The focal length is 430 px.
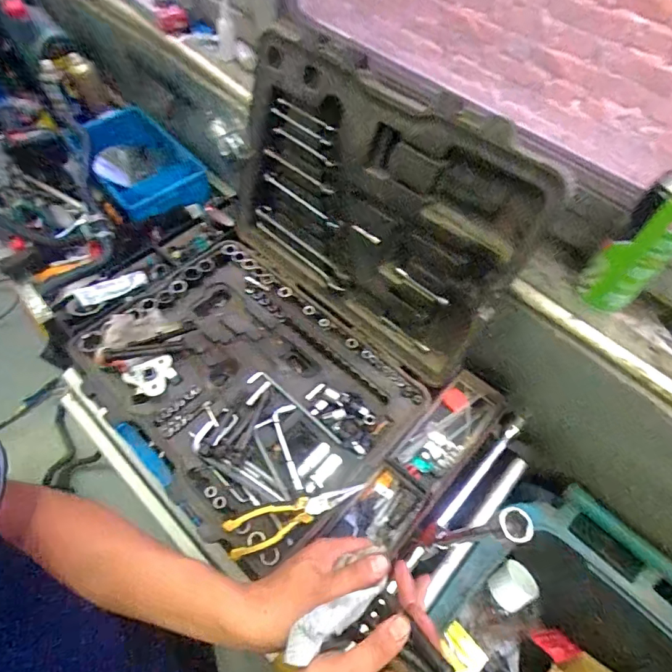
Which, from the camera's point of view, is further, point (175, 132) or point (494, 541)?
point (175, 132)

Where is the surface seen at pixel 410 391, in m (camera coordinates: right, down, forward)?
(0.119, 0.089, 0.685)

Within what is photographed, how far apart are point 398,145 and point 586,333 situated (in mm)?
345

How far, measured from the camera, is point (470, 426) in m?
0.686

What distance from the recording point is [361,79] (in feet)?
1.927

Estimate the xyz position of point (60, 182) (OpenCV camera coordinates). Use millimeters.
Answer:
(-651, -361, 1018)

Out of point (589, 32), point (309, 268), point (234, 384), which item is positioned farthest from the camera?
point (589, 32)

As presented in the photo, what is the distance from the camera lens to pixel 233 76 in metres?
0.809

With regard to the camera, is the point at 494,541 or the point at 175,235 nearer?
the point at 494,541

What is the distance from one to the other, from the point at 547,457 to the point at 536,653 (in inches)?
14.98

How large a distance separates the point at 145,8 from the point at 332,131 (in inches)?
20.30

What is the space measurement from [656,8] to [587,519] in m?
1.441

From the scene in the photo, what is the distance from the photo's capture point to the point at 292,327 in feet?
2.505

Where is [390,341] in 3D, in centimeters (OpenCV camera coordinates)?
(8.9, 0.9, 70.7)

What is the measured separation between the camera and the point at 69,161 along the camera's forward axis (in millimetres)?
1032

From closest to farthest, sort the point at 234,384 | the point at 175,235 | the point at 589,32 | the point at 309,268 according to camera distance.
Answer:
the point at 234,384, the point at 309,268, the point at 175,235, the point at 589,32

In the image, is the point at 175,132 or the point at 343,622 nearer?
the point at 343,622

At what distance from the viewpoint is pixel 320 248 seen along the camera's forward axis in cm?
74.1

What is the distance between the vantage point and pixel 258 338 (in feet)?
2.462

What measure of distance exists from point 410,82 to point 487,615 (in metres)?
0.955

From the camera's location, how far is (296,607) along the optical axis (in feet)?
1.225

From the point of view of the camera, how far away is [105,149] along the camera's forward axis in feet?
3.504

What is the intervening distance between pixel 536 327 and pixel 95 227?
0.837m
